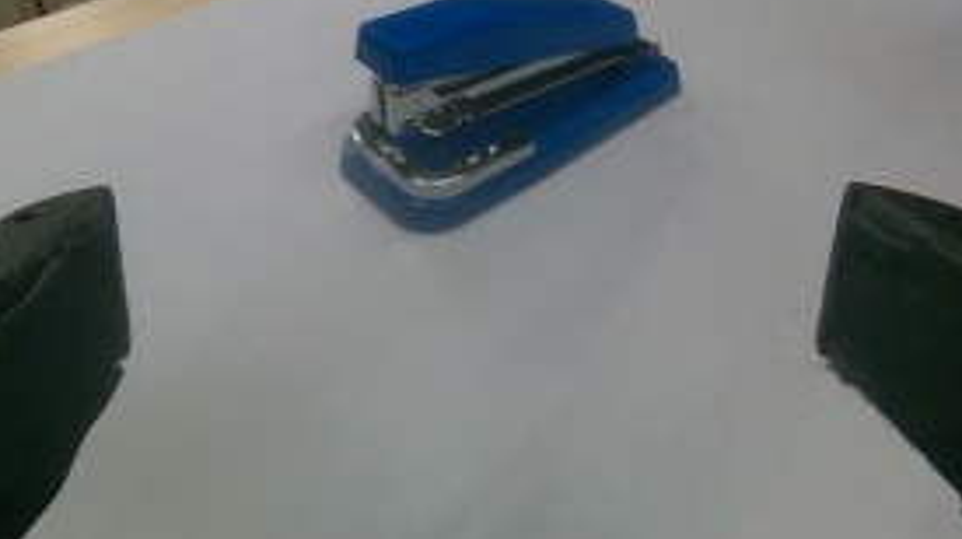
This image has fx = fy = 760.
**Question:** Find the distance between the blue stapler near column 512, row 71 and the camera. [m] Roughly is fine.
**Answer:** 0.26 m

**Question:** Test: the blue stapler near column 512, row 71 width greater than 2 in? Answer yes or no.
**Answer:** Yes

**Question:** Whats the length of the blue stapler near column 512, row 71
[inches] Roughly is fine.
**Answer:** 5 in

